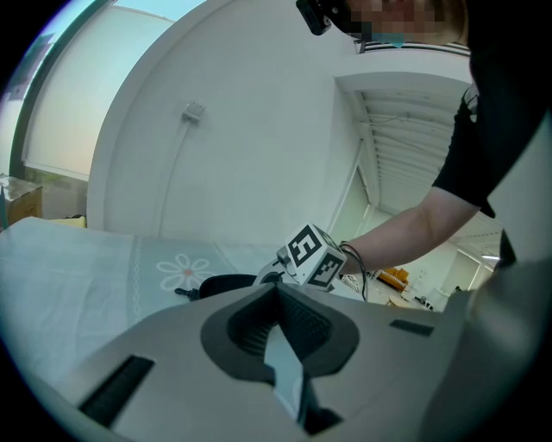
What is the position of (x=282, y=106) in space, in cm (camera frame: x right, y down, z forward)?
(4.0, -70.4, 65.8)

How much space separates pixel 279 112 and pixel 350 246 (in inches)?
33.13

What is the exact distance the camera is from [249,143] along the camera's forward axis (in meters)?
0.644

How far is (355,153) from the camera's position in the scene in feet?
5.065

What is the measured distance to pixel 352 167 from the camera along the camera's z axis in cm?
159.8

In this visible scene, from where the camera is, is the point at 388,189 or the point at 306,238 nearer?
the point at 306,238

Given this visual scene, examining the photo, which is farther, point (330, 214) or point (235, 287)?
point (330, 214)

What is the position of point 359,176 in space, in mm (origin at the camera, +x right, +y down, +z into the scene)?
(1721, -901, 2361)

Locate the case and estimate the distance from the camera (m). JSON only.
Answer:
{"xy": [216, 283], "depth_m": 0.238}

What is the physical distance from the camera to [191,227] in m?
0.612

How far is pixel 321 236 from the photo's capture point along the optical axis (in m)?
0.176

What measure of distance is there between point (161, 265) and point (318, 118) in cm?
128.9

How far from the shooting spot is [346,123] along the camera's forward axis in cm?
115.0

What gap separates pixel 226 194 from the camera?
2.219ft

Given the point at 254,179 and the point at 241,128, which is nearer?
the point at 241,128

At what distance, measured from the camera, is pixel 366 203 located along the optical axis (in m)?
3.512

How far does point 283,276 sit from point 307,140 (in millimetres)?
1011

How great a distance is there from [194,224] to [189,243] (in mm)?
262
